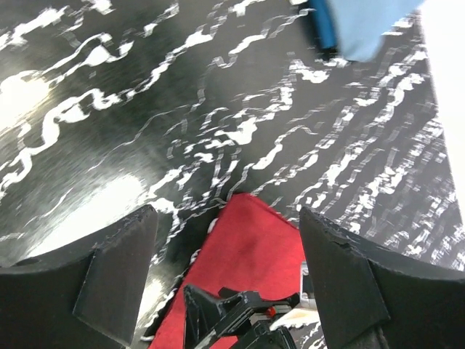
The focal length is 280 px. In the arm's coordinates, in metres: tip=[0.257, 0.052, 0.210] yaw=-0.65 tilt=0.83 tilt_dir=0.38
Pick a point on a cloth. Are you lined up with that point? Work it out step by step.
Cloth: at (252, 251)
Where the gripper would land if lowered vertically: (144, 165)
Offset right in the image ≈ 0.146 m
Offset up in the image ≈ -0.133 m
Image right, in the arm's axes = (cos(yaw), sin(yaw)) = (cos(-0.65), sin(-0.65)) = (0.796, -0.605)
Image up, in the arm's axes = (-sin(yaw), cos(yaw)) = (0.605, 0.796)
Move = offset right * image right + offset up * image up = 0.146 * (0.796, -0.605) + (-0.133) * (0.605, 0.796) = (0.036, -0.194) m
Goal = tip + move = (0.257, 0.052) + (0.036, -0.194) = (0.293, -0.142) m
Length of the move = sqrt(0.036^2 + (-0.194)^2) = 0.197 m
Lined up (within 0.02 m)? 0.197 >= 0.02, so no
